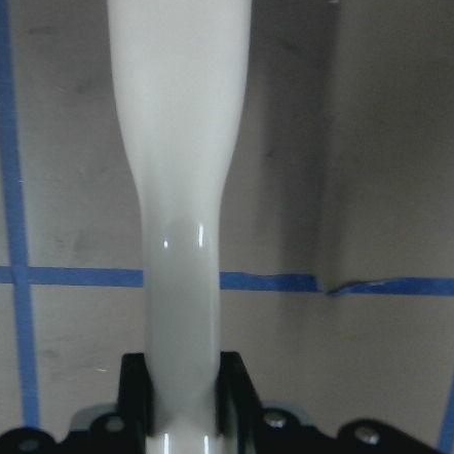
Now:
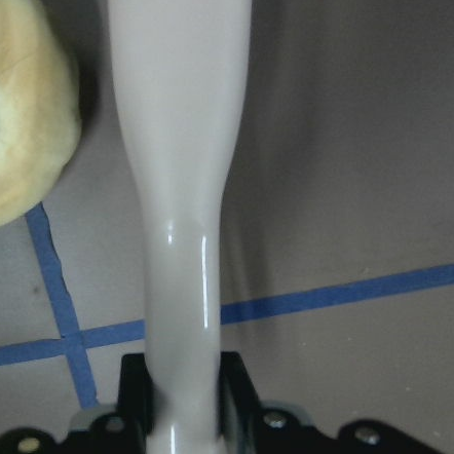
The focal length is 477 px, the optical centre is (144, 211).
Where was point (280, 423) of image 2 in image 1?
on the gripper
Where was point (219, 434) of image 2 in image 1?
moved
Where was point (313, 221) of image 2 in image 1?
out of view
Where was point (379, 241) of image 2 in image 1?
out of view
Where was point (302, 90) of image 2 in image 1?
out of view
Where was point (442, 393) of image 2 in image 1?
out of view
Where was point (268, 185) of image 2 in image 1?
out of view
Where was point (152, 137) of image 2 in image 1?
moved
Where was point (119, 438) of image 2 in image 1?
on the gripper
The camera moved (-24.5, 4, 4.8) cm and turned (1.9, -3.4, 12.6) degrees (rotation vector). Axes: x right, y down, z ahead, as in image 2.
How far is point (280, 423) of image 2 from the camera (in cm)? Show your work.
Same point in image 1: it moves with the camera, so can't triangulate
Depth by eye ≈ 11.1 cm
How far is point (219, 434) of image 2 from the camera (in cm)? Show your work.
Same point in image 1: it moved, so can't triangulate
Depth by eye ≈ 13.7 cm
